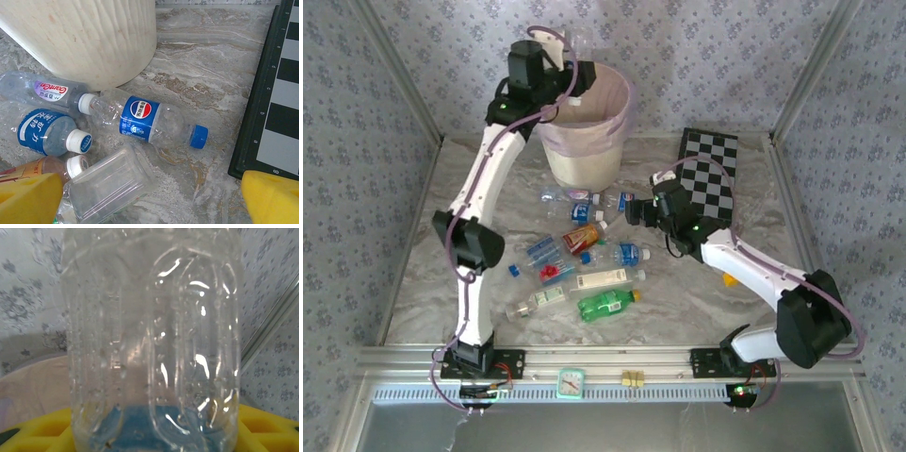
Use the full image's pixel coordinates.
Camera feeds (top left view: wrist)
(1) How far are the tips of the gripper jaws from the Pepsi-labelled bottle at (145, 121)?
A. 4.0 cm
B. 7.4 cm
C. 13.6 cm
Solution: C
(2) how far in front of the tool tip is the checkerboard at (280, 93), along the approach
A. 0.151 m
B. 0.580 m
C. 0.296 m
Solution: A
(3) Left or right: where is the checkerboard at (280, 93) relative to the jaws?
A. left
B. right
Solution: B
